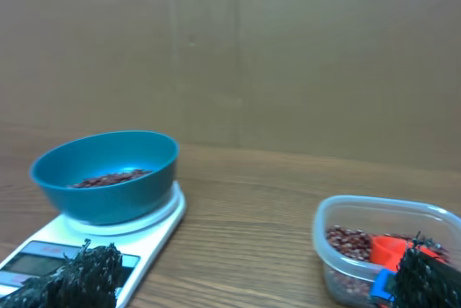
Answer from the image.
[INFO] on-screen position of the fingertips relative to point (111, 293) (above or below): above
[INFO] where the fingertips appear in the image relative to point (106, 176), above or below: below
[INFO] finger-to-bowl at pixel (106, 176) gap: 0.40 meters
